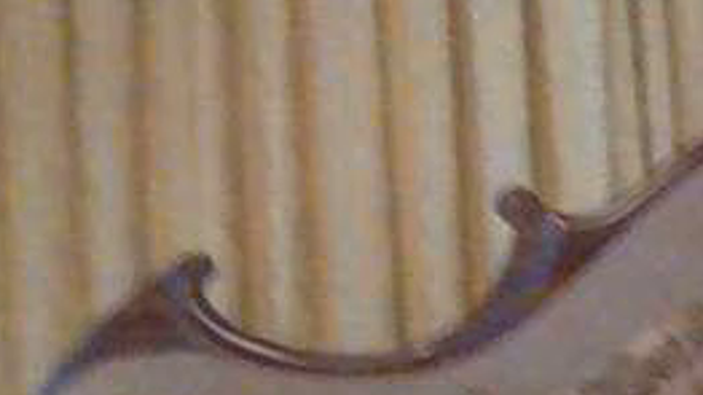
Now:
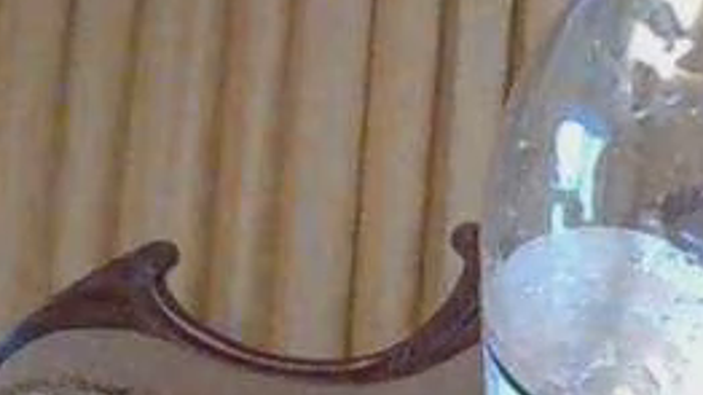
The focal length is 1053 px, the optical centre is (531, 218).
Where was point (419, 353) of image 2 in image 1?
[480, 332]
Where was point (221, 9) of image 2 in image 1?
[221, 12]
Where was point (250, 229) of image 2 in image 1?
[284, 234]
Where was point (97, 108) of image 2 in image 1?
[110, 133]
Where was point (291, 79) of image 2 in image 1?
[303, 73]
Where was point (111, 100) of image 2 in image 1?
[122, 123]
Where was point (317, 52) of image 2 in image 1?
[326, 41]
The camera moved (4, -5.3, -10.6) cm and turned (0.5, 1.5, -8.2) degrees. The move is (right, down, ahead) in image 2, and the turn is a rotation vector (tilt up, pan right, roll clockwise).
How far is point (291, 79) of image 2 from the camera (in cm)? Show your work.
Same point in image 1: (303, 73)
Lens distortion: small
Corrected for the turn = (303, 73) rotated by (-0.5, -1.5, 8.2) degrees = (297, 48)
Disparity in y = 48 - 79 = -31 px
Pixels from centre = 48 - 218 = -170 px
Depth = (focal length * move down - pixels from centre * move ahead) / disparity = (1053 * (-5.3) - (-170) * (-10.6)) / (-31) = (-5580.9 - 1802) / (-31) = -7382.9 / (-31) = 238.2 cm
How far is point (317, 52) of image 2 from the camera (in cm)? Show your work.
Same point in image 1: (326, 41)
Lens distortion: small
Corrected for the turn = (326, 41) rotated by (-0.5, -1.5, 8.2) degrees = (325, 20)
Disparity in y = 20 - 52 = -32 px
Pixels from centre = 20 - 218 = -198 px
Depth = (focal length * move down - pixels from centre * move ahead) / disparity = (1053 * (-5.3) - (-198) * (-10.6)) / (-32) = (-5580.9 - 2098.8) / (-32) = -7679.7 / (-32) = 240.0 cm
